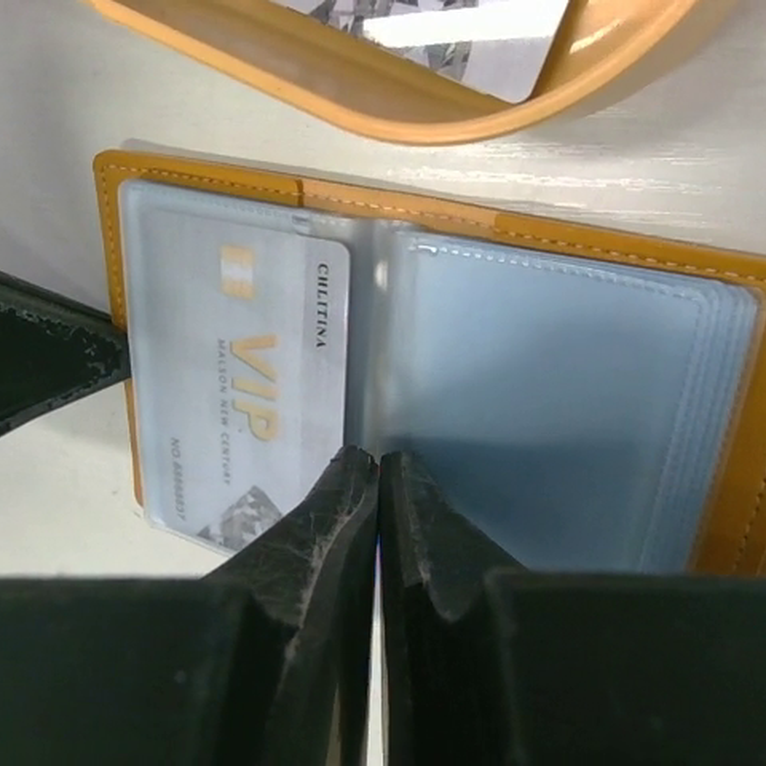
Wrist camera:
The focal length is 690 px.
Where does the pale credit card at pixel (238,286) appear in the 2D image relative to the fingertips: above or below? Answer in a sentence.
The pale credit card at pixel (238,286) appears above the fingertips in the 2D image.
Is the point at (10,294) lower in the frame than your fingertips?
No.
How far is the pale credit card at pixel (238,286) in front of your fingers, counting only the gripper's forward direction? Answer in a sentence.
Looking down the gripper's axis, the fingertips are behind the pale credit card at pixel (238,286) by 3.0 cm.
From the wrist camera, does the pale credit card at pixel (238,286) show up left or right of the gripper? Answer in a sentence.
With respect to the fingers, the pale credit card at pixel (238,286) is located on the left.
